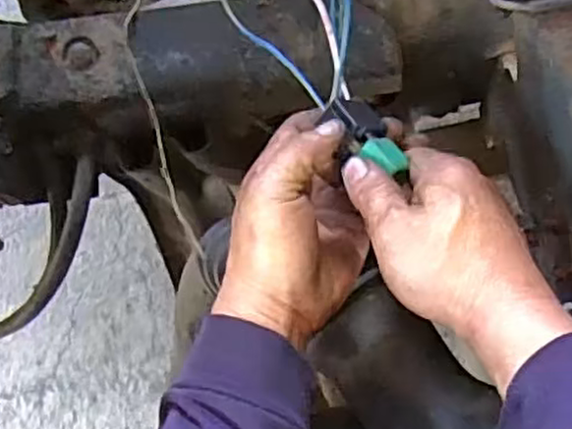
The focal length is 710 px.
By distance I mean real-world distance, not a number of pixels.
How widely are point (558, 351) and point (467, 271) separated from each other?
5.7 cm

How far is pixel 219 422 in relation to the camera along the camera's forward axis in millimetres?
354

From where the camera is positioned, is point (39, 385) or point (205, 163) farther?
point (39, 385)

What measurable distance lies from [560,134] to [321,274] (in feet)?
0.536

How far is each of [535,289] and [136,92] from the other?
320 mm

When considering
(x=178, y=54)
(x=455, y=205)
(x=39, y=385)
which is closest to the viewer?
(x=455, y=205)

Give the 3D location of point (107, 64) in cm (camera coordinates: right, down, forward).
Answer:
(-12.7, -10.8, 52.2)

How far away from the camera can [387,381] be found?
0.444 meters

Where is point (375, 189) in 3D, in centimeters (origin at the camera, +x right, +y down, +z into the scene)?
(4.9, -1.3, 38.1)

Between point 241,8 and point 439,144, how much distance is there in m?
0.253

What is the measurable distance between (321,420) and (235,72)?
0.813 feet

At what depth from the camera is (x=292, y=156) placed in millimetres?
392

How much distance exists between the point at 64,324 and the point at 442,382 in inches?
34.77

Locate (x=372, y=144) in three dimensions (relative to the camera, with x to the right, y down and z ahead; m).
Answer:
(0.050, -0.040, 0.406)

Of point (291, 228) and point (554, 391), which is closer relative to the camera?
point (554, 391)

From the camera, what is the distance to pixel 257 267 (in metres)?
0.391

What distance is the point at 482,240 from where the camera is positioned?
0.347m

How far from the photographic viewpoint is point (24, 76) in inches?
20.66

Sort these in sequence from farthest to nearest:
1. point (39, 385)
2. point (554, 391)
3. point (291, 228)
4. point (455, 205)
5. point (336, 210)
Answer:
point (39, 385) > point (336, 210) > point (291, 228) > point (455, 205) > point (554, 391)

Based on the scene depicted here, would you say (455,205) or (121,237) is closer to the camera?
(455,205)

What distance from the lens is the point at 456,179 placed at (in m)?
0.367

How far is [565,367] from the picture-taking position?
30.1 cm

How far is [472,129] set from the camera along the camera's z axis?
2.131ft
